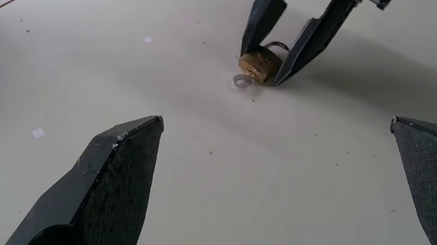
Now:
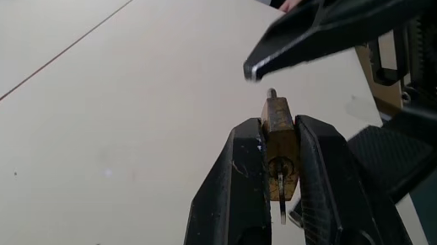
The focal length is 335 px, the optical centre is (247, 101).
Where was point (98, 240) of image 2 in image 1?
[199, 21]
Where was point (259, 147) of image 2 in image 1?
on the gripper
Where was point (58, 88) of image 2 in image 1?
out of view
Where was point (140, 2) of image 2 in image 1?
out of view
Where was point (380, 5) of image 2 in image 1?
moved
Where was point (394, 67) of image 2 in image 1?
out of view
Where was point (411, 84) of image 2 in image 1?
out of view
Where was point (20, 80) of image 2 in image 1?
out of view
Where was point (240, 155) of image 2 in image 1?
on the gripper
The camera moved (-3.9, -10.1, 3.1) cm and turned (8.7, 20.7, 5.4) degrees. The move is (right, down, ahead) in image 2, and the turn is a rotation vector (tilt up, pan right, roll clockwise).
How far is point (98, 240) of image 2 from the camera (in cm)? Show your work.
Match in image 1: (199, 21)
Lens distortion: small
Corrected for the turn = (199, 21) rotated by (-8.7, -20.7, -5.4) degrees = (59, 78)
Parallax in y = 78 - 240 = -162 px
Pixels from centre = 78 - 101 = -23 px
Depth = (focal length × move down - pixels from centre × move ahead) / parallax = (335 × (-10.1) - (-23) × 3.1) / (-162) = (-3383.5 - (-71.3)) / (-162) = -3312.2 / (-162) = 20.4 cm
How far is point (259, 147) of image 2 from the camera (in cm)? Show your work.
Match in image 1: it moves with the camera, so can't triangulate
Depth ≈ 7.8 cm
